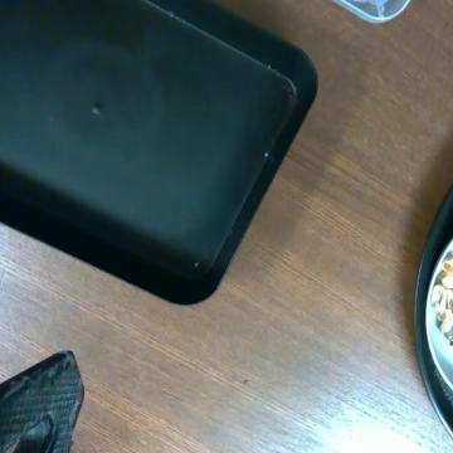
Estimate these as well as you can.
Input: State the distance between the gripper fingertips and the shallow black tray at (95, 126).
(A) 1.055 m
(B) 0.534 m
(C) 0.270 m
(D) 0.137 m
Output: C
